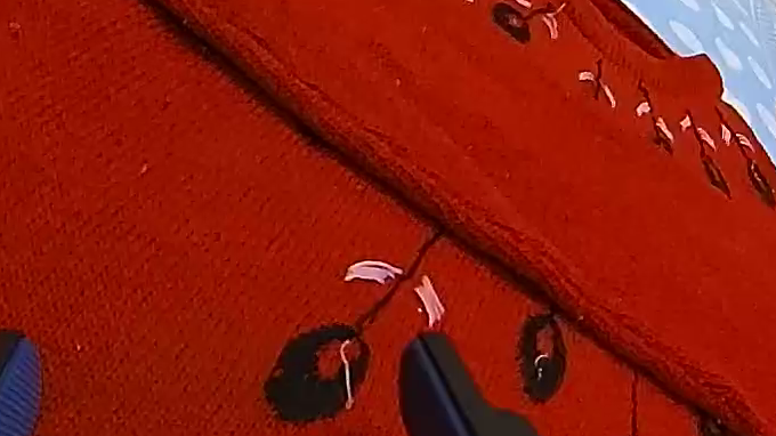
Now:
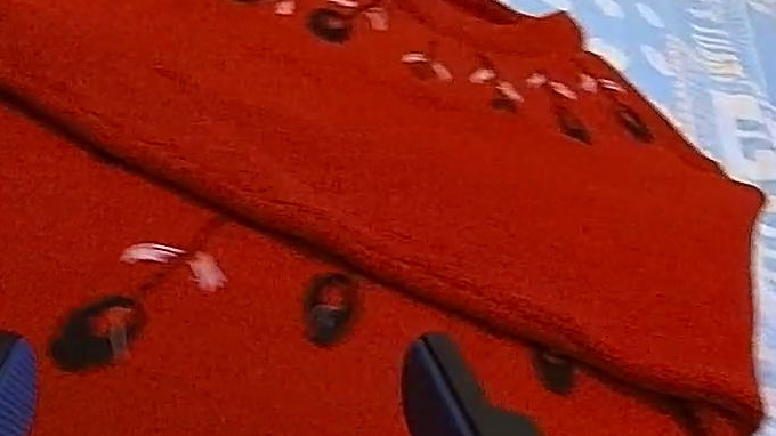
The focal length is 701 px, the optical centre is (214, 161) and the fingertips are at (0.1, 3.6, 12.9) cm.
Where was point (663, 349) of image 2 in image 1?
out of view
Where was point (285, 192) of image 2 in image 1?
[497, 210]
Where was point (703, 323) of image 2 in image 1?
out of view
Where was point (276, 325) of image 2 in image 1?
[493, 369]
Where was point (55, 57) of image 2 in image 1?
[255, 4]
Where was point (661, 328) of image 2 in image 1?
out of view
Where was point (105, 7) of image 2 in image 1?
out of view
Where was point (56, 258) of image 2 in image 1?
[266, 260]
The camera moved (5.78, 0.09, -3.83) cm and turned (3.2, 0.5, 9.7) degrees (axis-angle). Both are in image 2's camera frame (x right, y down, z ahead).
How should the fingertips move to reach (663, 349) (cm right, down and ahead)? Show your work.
Match in image 1: out of view, so can't triangulate
Estimated depth: about 20.5 cm
Right of the camera: about 15.9 cm
Down from the camera: about 6.7 cm
Offset = (right, down, depth) - fingertips = (15.9, 6.7, 20.5) - (0.1, 3.6, 12.9) = (15.8, 3.1, 7.6) cm
Between the fingers? no
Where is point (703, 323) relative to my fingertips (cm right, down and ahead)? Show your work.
Match in image 1: out of view, so can't triangulate
Estimated depth: about 21.5 cm
Right of the camera: about 18.7 cm
Down from the camera: about 6.2 cm
Offset = (right, down, depth) - fingertips = (18.7, 6.2, 21.5) - (0.1, 3.6, 12.9) = (18.6, 2.6, 8.6) cm
Between the fingers? no
